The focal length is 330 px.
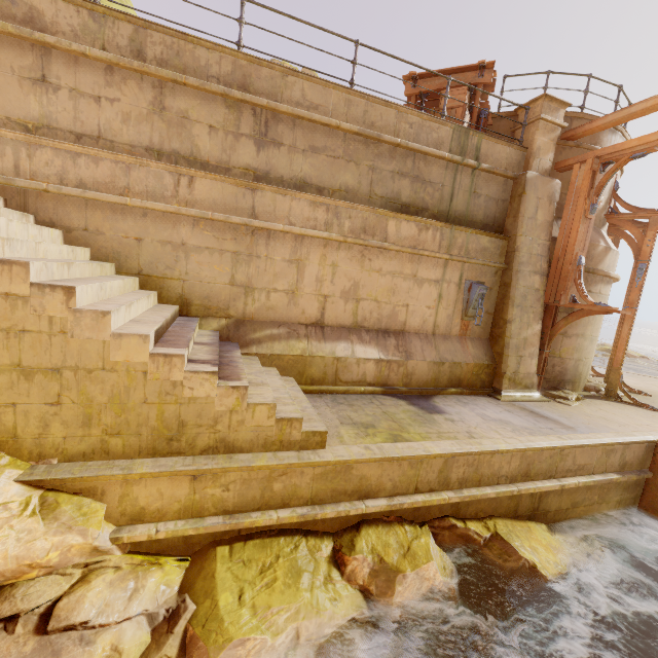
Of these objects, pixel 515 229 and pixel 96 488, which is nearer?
pixel 96 488

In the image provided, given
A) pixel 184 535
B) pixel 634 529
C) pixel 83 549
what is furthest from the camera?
pixel 634 529

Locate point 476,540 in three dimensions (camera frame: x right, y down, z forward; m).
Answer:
(2.21, 3.17, 4.93)

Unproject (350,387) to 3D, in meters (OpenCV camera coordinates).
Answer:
(0.43, 1.20, 6.79)

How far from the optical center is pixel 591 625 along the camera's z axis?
5020 mm

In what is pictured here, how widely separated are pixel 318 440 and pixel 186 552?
6.44 ft

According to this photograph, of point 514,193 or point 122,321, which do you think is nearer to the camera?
point 122,321

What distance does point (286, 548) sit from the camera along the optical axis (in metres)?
4.00

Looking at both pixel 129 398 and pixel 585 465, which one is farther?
pixel 585 465

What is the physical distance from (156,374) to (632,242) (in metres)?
13.0

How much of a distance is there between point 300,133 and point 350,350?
4.29 m

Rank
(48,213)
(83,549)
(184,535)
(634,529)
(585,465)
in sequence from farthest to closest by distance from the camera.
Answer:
(634,529) → (585,465) → (48,213) → (184,535) → (83,549)

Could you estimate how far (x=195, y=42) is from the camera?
5.46 metres

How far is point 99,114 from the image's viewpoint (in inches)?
207

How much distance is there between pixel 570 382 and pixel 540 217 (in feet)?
15.1

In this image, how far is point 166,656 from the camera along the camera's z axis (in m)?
3.03

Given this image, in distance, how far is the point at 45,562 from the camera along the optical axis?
3.07 m

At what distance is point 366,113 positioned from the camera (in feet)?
21.5

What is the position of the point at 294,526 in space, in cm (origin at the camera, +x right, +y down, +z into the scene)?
(-44, 254, 423)

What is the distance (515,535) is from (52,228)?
27.7 ft

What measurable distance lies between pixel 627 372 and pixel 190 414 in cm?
1704

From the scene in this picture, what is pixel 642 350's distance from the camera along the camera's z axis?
5069cm

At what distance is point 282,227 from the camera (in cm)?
611
